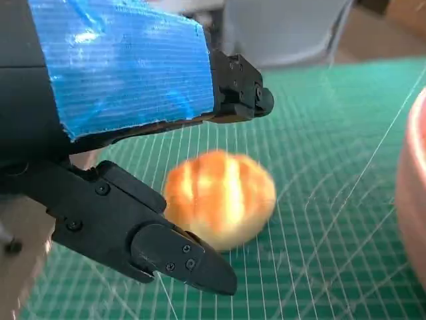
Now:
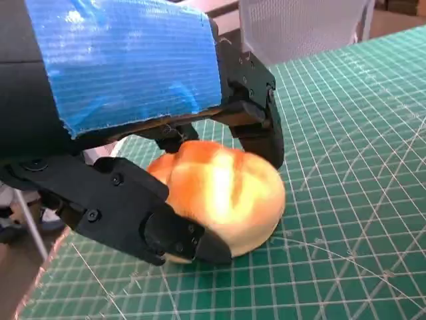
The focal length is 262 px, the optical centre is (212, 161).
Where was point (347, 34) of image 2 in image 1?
[323, 33]
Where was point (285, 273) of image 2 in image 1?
[255, 280]
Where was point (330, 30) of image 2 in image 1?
[309, 27]
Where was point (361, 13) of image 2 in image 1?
[338, 15]
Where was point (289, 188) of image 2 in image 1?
hidden
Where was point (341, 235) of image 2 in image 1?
[299, 253]
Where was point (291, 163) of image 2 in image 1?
hidden
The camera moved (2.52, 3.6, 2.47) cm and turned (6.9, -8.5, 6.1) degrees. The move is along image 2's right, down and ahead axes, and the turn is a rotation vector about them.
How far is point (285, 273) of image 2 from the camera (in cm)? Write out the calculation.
In image 1: (255, 280)
Lens distortion: small
With the camera's turn undone = (255, 280) rotated by (-6.9, 8.5, -6.1) degrees = (316, 318)
Disparity in y = 318 − 273 = 45 px
Pixels from centre = 318 − 161 = 157 px
Depth = (focal length × move down − pixels from centre × move ahead) / disparity = (262 × 3.6 − 157 × 2.47) / 45 = (943.2 − 387.79) / 45 = 555.41 / 45 = 12.3 cm
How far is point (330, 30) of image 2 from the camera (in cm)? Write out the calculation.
In image 1: (309, 27)
Lens distortion: small
With the camera's turn undone = (309, 27) rotated by (-6.9, 8.5, -6.1) degrees = (335, 46)
Disparity in y = 46 − 30 = 16 px
Pixels from centre = 46 − 161 = -115 px
Depth = (focal length × move down − pixels from centre × move ahead) / disparity = (262 × 3.6 − (-115) × 2.47) / 16 = (943.2 − (-284.05)) / 16 = 1227.25 / 16 = 76.7 cm
